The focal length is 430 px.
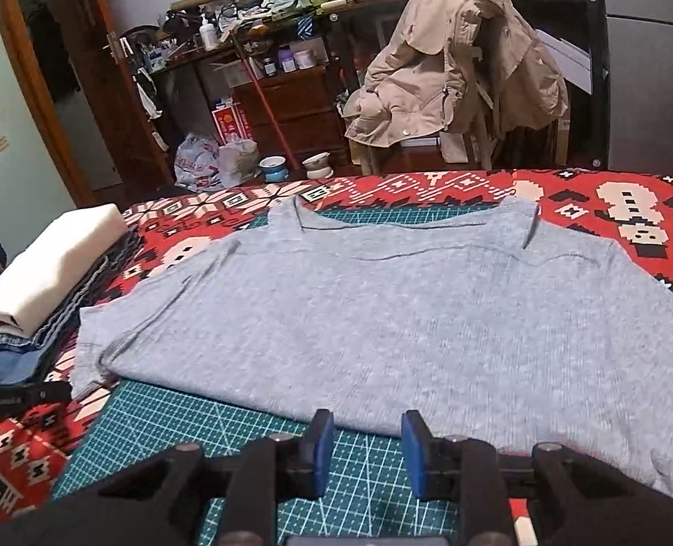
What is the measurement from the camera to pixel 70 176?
1.689m

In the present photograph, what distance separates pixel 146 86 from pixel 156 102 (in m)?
0.114

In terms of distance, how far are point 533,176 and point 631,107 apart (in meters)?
1.158

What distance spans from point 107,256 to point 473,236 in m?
0.436

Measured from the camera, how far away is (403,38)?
0.977 m

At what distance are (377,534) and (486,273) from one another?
0.197 meters

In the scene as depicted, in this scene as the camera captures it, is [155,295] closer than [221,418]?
No

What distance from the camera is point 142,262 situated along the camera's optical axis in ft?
1.661

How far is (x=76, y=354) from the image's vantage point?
37.3 centimetres

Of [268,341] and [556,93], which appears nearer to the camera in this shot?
[268,341]

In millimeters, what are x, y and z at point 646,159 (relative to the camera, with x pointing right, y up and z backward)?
(1112, 451, -1214)

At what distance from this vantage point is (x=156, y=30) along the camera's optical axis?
2.055 meters

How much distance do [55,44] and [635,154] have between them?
356.8 centimetres

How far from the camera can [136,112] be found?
1.975m

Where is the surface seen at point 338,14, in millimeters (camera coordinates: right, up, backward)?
(-9, 969, -1378)

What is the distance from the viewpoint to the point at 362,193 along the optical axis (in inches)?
19.59

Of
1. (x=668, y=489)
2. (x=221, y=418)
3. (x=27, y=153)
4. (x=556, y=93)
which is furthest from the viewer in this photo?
(x=27, y=153)

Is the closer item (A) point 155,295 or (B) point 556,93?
(A) point 155,295

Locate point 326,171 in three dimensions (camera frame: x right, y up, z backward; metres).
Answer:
(-0.049, 0.451, -1.855)

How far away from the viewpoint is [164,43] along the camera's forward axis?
1.991 metres

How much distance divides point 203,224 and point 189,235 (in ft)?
0.085

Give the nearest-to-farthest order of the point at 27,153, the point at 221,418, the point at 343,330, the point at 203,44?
the point at 221,418 < the point at 343,330 < the point at 27,153 < the point at 203,44

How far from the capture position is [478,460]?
7.9cm
